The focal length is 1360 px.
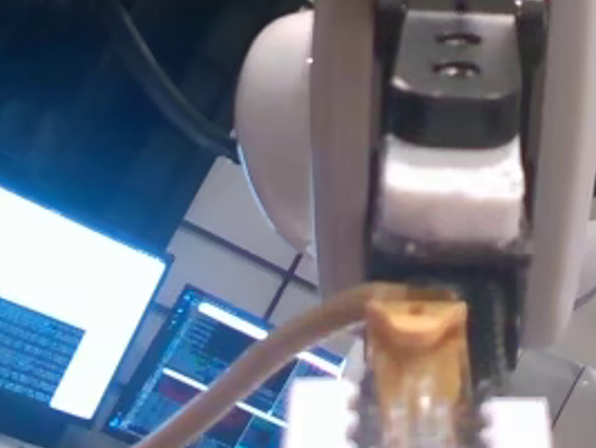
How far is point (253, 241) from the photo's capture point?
3639 millimetres

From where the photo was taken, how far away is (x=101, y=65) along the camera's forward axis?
3.44m

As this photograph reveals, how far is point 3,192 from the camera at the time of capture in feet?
8.91

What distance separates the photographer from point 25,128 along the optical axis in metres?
3.38

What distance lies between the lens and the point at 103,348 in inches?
111.92

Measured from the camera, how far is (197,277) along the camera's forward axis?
358.8 centimetres

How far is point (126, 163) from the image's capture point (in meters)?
3.48

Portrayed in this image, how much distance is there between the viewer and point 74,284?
110.24 inches

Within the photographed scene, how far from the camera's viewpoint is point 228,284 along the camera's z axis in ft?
11.90
